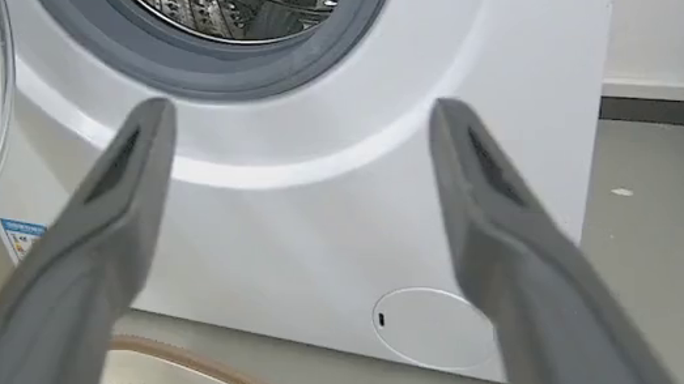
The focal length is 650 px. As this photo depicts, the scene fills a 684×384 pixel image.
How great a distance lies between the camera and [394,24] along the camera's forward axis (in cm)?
45.6

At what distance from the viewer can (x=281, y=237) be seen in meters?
0.60

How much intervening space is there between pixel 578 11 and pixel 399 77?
0.14 metres

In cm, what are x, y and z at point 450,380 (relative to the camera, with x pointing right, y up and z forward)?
(10.6, -18.5, 69.5)

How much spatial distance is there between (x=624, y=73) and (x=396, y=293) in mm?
559

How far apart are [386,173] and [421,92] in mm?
75

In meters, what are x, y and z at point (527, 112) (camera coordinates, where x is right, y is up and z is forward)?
(0.128, 0.056, 0.455)

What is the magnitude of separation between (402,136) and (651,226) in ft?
1.58

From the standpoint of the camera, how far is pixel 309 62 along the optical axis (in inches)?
19.47

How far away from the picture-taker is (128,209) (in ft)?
0.28

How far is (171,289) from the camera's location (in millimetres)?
705

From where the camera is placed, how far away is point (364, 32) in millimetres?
469

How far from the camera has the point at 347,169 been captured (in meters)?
0.53

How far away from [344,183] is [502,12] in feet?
0.65

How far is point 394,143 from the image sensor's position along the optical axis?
50.3cm

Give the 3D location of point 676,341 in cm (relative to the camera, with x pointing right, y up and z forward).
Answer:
(33.9, -14.8, 71.3)

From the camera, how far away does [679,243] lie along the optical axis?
2.674 ft
